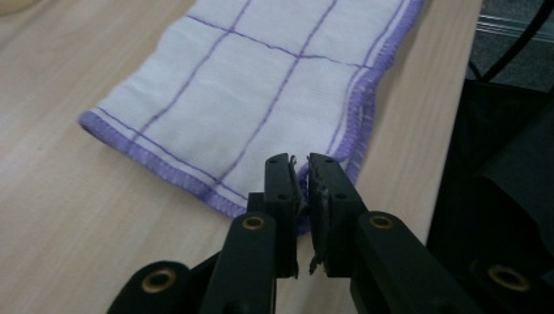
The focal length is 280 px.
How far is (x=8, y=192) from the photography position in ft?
0.472

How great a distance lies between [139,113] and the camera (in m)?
0.130

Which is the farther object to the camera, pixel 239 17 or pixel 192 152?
pixel 239 17

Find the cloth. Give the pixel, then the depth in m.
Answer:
[261,85], 0.153 m

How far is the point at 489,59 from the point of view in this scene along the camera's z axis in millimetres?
1139

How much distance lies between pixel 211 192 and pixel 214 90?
0.060 metres

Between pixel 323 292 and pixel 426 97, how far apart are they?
0.108 m

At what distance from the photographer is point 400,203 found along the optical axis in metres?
0.122

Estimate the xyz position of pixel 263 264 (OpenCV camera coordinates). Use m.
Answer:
(-0.003, 0.021, 0.055)

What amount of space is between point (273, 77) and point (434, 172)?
0.304 ft

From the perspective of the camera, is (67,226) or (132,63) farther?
(132,63)

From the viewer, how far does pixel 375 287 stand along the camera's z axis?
0.203 ft

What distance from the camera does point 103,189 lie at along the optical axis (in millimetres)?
140

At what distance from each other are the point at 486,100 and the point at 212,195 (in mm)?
253

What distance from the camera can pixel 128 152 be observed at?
0.431 feet

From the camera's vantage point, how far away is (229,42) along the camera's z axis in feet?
0.561

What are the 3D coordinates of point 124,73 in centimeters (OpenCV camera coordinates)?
(-9.4, -5.2, 17.5)

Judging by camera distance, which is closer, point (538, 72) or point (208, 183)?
point (208, 183)
